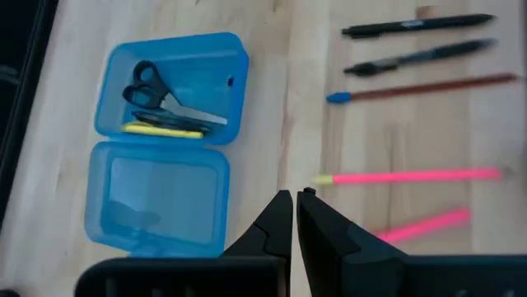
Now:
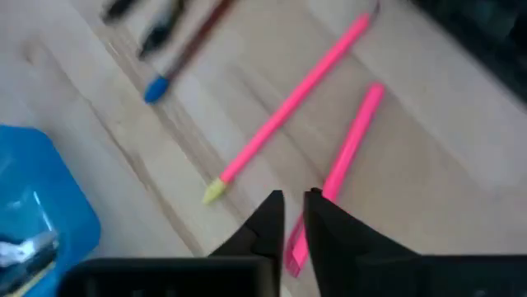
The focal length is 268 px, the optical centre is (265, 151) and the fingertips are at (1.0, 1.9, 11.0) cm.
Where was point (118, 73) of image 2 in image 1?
[321, 68]
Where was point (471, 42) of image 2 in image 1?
out of view
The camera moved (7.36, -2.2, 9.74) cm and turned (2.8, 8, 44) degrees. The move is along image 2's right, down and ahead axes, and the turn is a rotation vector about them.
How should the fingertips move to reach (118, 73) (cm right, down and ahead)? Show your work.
Match in image 1: (321, 68)
Lens distortion: small
Corrected for the turn = (321, 68) rotated by (-2.8, -8, -44) degrees = (219, 79)
Parallax in x = 219 - 118 = 101 px
Pixels from centre = 219 - 265 = -46 px
Depth = (focal length × move right - pixels from centre × move ahead) / parallax = (268 × 7.36 - (-46) × 9.74) / 101 = (1972.48 - (-448.04)) / 101 = 2420.52 / 101 = 24.0 cm
Right of the camera = (x - centre x) × depth / focal length = (118 - 265) × 24.0 / 268 = -13.2 cm
Down from the camera = (y - centre y) × depth / focal length = (73 - 151) × 24.0 / 268 = -7.0 cm
Offset = (right, down, depth) - fingertips = (-13.2, -7.0, 24.0) - (1.0, 1.9, 11.0) = (-14.2, -8.9, 13.0) cm
Between the fingers? no
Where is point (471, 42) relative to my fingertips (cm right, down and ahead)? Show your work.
Match in image 1: out of view, so can't triangulate
Depth ≈ 15.1 cm
Right of the camera ≈ 11.8 cm
Down from the camera ≈ -6.2 cm
Offset = (right, down, depth) - fingertips = (11.8, -6.2, 15.1) - (1.0, 1.9, 11.0) = (10.8, -8.1, 4.1) cm
Between the fingers? no
